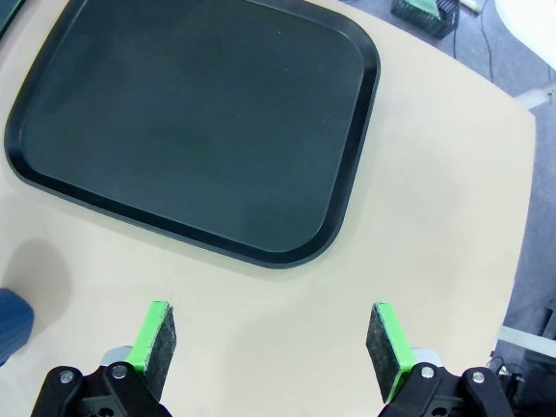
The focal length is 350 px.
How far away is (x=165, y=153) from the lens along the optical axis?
0.300 meters

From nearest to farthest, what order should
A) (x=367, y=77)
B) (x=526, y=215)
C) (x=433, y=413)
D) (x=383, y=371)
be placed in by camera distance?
(x=433, y=413) → (x=383, y=371) → (x=367, y=77) → (x=526, y=215)

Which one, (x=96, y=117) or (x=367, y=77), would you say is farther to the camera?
(x=367, y=77)

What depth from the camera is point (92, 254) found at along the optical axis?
287mm

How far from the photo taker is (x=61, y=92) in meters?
0.289

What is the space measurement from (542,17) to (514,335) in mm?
1165

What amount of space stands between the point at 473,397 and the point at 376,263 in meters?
0.255

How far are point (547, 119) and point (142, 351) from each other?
6.975ft

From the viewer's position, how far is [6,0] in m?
0.283

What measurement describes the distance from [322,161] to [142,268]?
0.630 feet

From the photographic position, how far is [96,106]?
294mm

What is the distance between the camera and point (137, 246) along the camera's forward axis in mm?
294

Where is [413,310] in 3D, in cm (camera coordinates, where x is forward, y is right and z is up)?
(32.7, 13.9, -10.4)

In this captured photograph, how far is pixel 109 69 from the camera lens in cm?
29.8

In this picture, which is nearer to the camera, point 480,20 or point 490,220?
point 490,220

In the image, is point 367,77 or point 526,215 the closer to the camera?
point 367,77

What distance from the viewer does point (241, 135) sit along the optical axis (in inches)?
12.26

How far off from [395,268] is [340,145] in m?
0.132

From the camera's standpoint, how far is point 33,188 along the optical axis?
28.1 cm

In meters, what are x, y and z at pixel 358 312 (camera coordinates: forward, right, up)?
(0.318, 0.078, -0.100)

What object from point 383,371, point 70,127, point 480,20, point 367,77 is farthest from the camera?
point 480,20

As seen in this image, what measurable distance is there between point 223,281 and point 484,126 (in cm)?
34.3

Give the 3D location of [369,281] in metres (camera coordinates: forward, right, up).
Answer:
(0.322, 0.088, -0.070)
